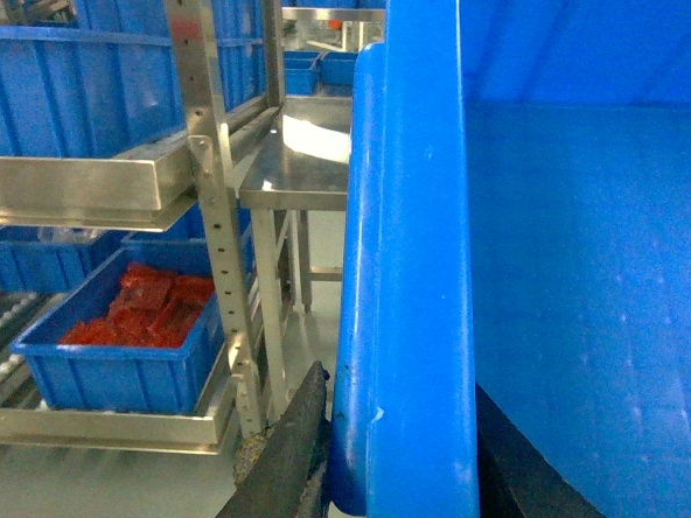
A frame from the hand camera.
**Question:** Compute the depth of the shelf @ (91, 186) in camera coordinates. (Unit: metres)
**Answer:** 0.655 metres

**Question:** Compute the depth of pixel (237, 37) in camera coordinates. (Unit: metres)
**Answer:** 1.086 metres

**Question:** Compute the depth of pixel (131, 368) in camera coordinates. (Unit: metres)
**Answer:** 0.936 metres

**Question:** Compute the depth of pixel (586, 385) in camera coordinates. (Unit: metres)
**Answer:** 0.223 metres

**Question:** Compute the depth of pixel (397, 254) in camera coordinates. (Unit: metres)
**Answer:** 0.077 metres

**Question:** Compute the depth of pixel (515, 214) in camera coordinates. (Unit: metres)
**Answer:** 0.259 metres

